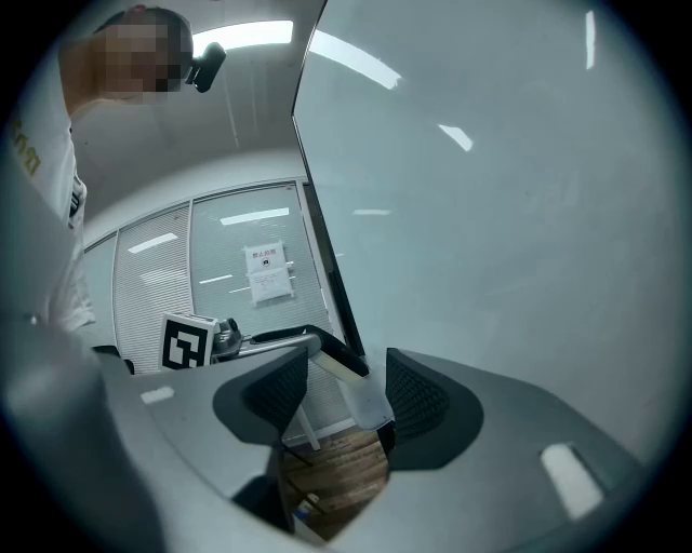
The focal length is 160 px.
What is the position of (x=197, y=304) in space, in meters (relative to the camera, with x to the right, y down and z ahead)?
(-1.194, 0.242, 1.034)

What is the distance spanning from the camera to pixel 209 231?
117.0cm

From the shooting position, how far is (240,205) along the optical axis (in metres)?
1.302

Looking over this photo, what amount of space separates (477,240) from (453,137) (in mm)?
75

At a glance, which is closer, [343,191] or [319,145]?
[343,191]

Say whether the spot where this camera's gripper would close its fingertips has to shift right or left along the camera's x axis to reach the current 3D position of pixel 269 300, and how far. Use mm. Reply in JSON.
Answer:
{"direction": "left", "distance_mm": 591}

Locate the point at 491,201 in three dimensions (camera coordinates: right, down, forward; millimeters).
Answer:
(90, -45, 76)

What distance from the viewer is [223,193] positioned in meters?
1.270

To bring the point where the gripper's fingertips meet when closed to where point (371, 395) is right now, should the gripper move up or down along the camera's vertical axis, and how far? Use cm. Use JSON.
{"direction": "down", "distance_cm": 11.7}

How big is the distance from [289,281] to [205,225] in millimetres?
949

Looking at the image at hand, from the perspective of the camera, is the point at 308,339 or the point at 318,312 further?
the point at 318,312

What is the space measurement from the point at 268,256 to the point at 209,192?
94.3 cm

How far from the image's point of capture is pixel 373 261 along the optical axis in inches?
8.14

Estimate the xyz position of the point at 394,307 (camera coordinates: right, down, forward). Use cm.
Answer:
(5.7, 4.0, 18.9)

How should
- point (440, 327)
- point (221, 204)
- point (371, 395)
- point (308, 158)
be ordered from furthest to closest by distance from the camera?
1. point (221, 204)
2. point (308, 158)
3. point (371, 395)
4. point (440, 327)

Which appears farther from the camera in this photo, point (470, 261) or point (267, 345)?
point (267, 345)

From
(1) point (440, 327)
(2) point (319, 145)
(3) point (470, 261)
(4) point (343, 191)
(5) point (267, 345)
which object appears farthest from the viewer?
(2) point (319, 145)

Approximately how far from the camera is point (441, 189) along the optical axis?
10.5 centimetres

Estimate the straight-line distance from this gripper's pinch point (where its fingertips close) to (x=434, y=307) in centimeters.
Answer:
9.5

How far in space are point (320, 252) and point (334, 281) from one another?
112.7 cm

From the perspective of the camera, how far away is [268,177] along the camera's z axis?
56.53 inches

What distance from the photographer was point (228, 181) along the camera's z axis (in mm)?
1312

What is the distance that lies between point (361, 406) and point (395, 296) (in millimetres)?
166

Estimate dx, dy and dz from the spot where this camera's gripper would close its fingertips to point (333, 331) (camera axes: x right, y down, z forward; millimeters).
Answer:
(-95, 413, 1180)

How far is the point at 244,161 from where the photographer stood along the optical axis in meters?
1.402

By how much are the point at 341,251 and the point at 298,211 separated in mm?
1361

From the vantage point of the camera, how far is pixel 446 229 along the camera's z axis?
111mm
